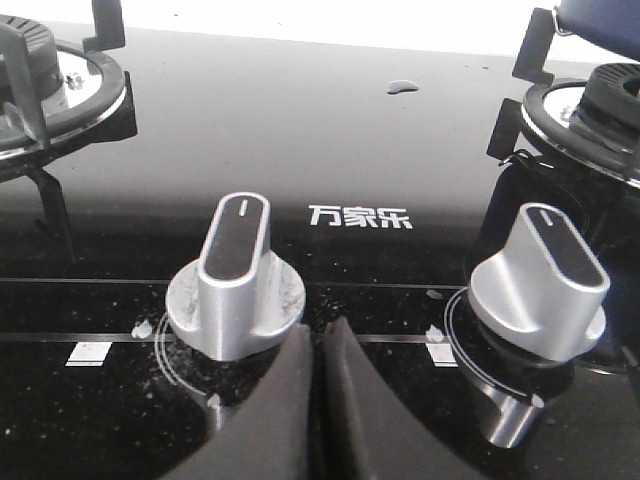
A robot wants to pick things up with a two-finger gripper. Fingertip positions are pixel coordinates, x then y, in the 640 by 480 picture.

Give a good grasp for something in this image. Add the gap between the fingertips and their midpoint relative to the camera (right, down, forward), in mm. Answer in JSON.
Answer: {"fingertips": [[133, 320], [335, 305]], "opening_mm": 63, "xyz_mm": [-26, 30, 158]}

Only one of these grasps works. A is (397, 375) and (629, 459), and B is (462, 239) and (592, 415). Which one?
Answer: B

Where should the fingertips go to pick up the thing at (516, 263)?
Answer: [[477, 249], [587, 392]]

